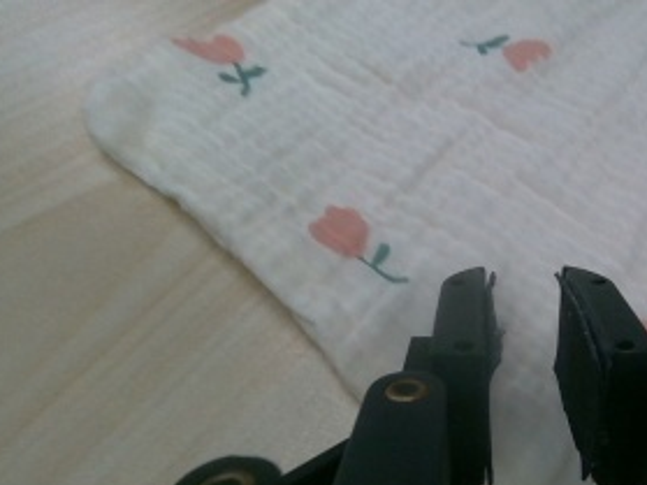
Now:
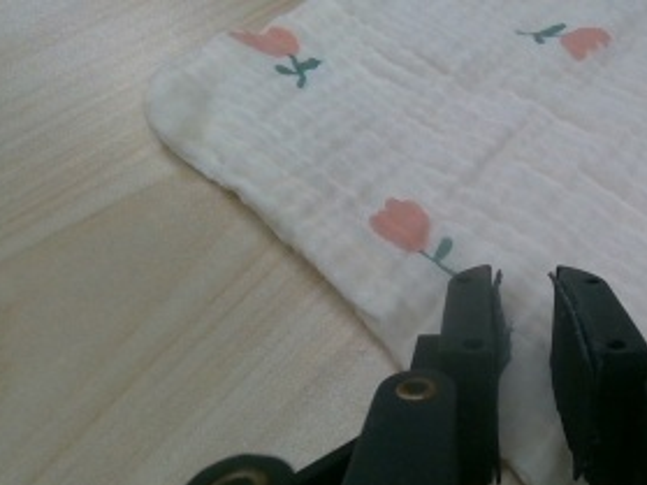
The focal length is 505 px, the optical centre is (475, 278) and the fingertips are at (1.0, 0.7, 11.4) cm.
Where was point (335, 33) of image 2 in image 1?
[280, 42]
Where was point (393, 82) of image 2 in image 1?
[336, 91]
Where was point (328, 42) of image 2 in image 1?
[273, 51]
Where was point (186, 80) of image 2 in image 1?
[127, 87]
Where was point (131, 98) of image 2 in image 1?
[69, 104]
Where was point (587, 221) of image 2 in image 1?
[521, 227]
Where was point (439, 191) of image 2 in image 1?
[378, 198]
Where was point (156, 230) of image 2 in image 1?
[94, 236]
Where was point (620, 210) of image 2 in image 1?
[553, 216]
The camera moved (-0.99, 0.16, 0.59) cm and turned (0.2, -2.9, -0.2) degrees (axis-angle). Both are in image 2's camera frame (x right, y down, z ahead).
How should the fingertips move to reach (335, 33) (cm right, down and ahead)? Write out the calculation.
In image 1: (280, 42)
Lens distortion: small
Corrected for the turn = (280, 42) rotated by (-0.2, 2.9, 0.2) degrees = (310, 48)
Parallax in x = 310 - 335 = -25 px
Pixels from centre = 310 - 475 = -165 px
Depth = (focal length × move right - pixels from centre × move ahead) / parallax = (505 × (-0.99) - (-165) × 0.59) / (-25) = (-499.95 - (-97.35)) / (-25) = -402.6 / (-25) = 16.1 cm
Right of the camera = (x - centre x) × depth / focal length = (335 - 475) × 16.1 / 505 = -4.5 cm
Down from the camera = (y - centre y) × depth / focal length = (33 - 278) × 16.1 / 505 = -7.8 cm
Offset = (right, down, depth) - fingertips = (-4.5, -7.8, 16.1) - (1.0, 0.7, 11.4) = (-5.5, -8.5, 4.7) cm
Between the fingers? no
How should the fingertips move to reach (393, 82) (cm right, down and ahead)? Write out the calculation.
In image 1: (336, 91)
Lens distortion: small
Corrected for the turn = (336, 91) rotated by (-0.2, 2.9, 0.2) degrees = (364, 95)
Parallax in x = 364 - 393 = -29 px
Pixels from centre = 364 - 475 = -111 px
Depth = (focal length × move right - pixels from centre × move ahead) / parallax = (505 × (-0.99) - (-111) × 0.59) / (-29) = (-499.95 - (-65.49)) / (-29) = -434.46 / (-29) = 15.0 cm
Right of the camera = (x - centre x) × depth / focal length = (393 - 475) × 15.0 / 505 = -2.4 cm
Down from the camera = (y - centre y) × depth / focal length = (82 - 278) × 15.0 / 505 = -5.8 cm
Offset = (right, down, depth) - fingertips = (-2.4, -5.8, 15.0) - (1.0, 0.7, 11.4) = (-3.4, -6.5, 3.6) cm
Between the fingers? no
